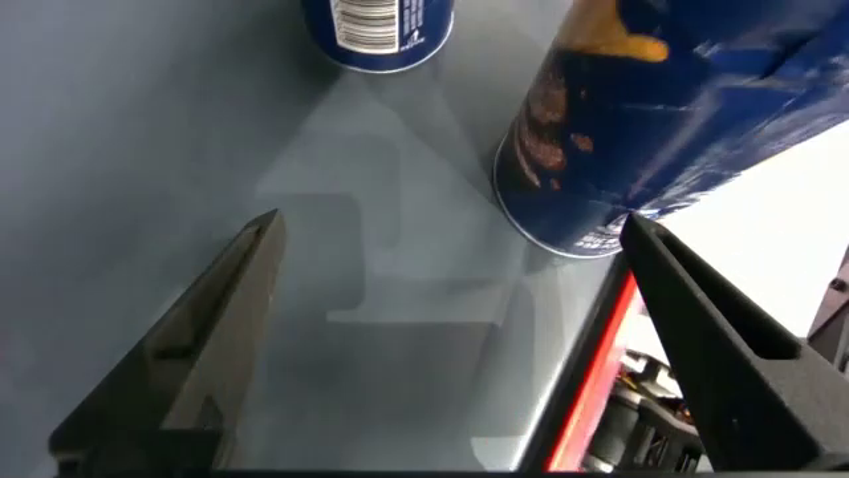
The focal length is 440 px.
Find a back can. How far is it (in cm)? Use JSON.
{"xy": [378, 27], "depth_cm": 15.3}
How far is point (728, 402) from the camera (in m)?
0.083
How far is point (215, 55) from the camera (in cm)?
18.7
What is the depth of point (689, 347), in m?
0.095
